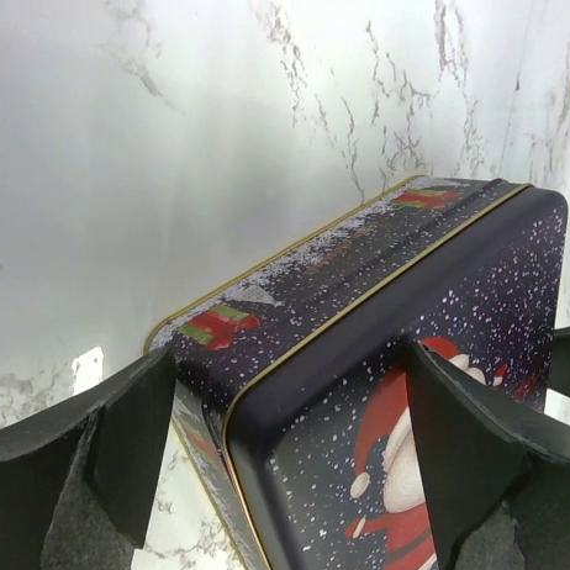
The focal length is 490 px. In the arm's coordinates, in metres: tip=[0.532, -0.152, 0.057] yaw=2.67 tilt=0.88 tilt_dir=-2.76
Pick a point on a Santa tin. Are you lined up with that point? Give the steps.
Santa tin: at (293, 418)
Going straight down, the gripper lands at: (288, 358)
Offset right in the picture ≈ -0.014 m
Offset up in the picture ≈ -0.007 m
Picture right, in the arm's axes = (cos(yaw), sin(yaw)) = (cos(2.67), sin(2.67)) = (-0.891, 0.454)
Picture up, in the arm's axes = (-sin(yaw), cos(yaw)) = (-0.454, -0.891)
Move = offset right * picture right + offset up * picture up = -0.014 * (-0.891, 0.454) + (-0.007) * (-0.454, -0.891) = (0.016, 0.000) m
Goal = tip + move = (0.532, -0.152) + (0.016, 0.000) = (0.548, -0.152) m
Distance to move = sqrt(0.016^2 + 0.000^2) = 0.016 m
Lined up (within 0.02 m)? 0.016 < 0.02, so yes
